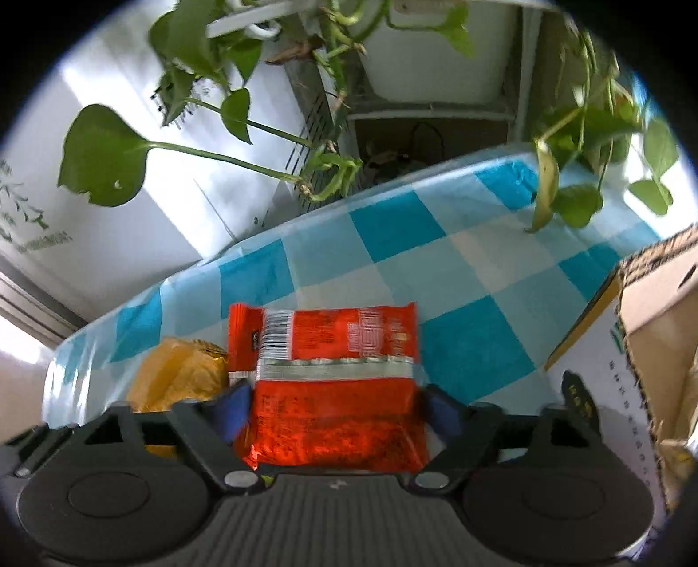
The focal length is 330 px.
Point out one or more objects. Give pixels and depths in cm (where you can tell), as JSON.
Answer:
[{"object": "checked table", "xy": [392, 243], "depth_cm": 23.0}, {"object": "cardboard box", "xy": [649, 350]}, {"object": "red bag", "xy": [334, 395], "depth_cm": 12.7}]

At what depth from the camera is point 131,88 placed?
0.494 feet

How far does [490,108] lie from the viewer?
0.373 m

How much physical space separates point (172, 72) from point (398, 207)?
0.646ft

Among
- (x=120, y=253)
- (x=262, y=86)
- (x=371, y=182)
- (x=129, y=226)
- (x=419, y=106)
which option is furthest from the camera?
(x=371, y=182)

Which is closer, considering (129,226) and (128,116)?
(128,116)

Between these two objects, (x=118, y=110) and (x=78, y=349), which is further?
(x=78, y=349)

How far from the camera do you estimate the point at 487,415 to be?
81 mm

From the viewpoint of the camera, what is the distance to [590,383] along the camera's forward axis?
105mm

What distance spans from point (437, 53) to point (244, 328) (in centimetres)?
38.4

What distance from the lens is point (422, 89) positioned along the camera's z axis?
14.95 inches

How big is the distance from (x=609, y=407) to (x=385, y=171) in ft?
1.915

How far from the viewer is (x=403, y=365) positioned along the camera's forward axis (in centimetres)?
13.3

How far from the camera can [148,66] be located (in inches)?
6.21

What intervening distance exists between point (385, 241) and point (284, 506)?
201 mm

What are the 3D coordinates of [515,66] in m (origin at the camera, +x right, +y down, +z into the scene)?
(0.210, -0.272, 0.309)

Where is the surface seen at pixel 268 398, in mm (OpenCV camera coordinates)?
(-33, 47, 127)

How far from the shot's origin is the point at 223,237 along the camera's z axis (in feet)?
0.889
